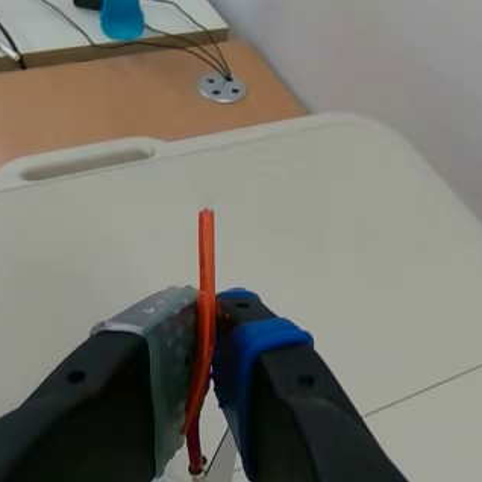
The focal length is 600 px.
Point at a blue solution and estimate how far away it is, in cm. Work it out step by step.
Location: (122, 17)
Edge pixels: (102, 7), (140, 7)
Size in the image = 140 - 102 = 38 px
True size ≈ 5.7 cm
Distance from the camera = focal length · true size / size in the image = 600 · 5.7 / 38 = 90.0 cm
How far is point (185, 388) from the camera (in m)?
0.121
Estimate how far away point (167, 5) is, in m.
0.981
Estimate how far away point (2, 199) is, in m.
0.414
